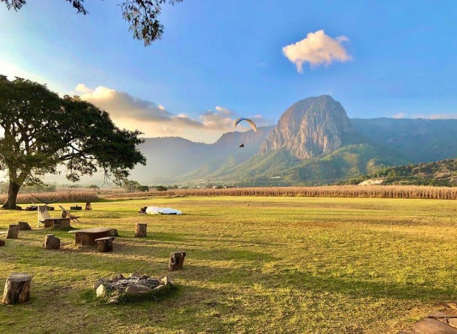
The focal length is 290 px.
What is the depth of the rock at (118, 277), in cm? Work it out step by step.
Endpoints: (110, 280), (124, 276)
Real size ≈ 25.9 cm
Size in pixels = √((124 − 110)² + (280 − 276)²) = 15 px
Distance from the camera = focal length × real size / size in pixels = 290 × 25.9 / 15 = 500.7 cm
